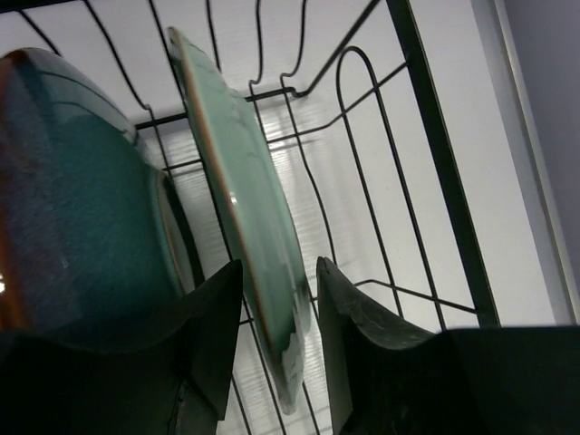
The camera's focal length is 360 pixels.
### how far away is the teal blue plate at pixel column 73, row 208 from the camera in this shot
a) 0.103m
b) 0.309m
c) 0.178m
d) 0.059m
a)

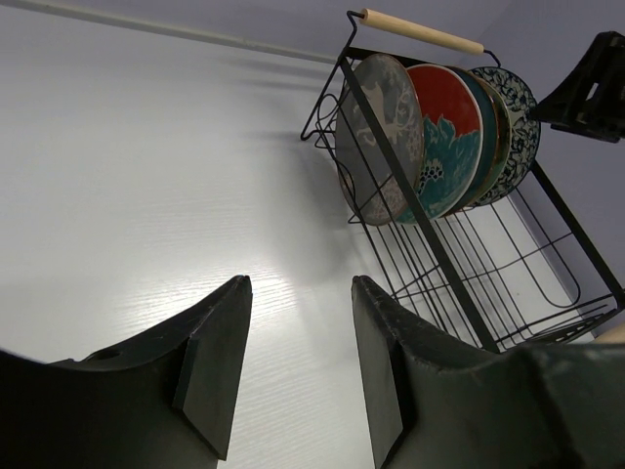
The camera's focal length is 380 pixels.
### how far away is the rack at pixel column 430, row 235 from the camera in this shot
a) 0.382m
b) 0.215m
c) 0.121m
a)

